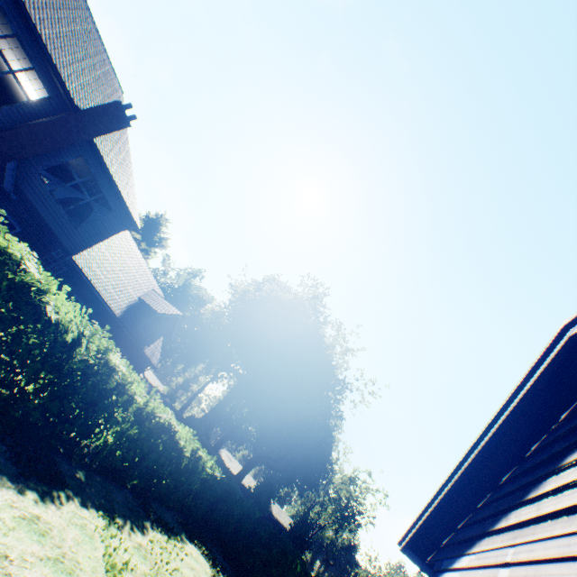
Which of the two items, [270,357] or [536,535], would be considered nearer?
[536,535]

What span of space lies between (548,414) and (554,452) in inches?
23.3

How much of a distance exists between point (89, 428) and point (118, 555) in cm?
288

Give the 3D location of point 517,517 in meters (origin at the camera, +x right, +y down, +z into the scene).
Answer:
(3.04, 3.05, 3.83)

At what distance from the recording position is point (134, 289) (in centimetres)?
2016

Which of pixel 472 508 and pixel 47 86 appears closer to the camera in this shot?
pixel 472 508

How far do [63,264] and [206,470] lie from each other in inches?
490

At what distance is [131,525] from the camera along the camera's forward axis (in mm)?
7688

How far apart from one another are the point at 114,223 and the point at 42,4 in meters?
8.45

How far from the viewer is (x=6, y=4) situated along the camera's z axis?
973cm

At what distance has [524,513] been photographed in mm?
3723

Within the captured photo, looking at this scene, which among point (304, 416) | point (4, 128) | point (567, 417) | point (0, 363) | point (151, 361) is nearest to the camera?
point (567, 417)

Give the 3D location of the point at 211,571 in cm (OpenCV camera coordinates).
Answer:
(-284, 1042, 1064)

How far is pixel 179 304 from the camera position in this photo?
65.6 meters

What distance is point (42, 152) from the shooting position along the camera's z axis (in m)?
11.5

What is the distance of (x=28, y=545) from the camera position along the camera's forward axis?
4145 mm

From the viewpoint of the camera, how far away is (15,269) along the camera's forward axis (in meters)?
4.86

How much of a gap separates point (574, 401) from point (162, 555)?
403 inches

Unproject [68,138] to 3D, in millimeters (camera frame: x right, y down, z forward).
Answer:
(-9078, -6207, 11930)

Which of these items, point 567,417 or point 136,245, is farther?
point 136,245

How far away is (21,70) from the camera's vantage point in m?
10.6

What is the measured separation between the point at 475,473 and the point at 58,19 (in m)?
20.2

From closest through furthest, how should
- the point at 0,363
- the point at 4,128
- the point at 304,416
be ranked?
1. the point at 0,363
2. the point at 4,128
3. the point at 304,416
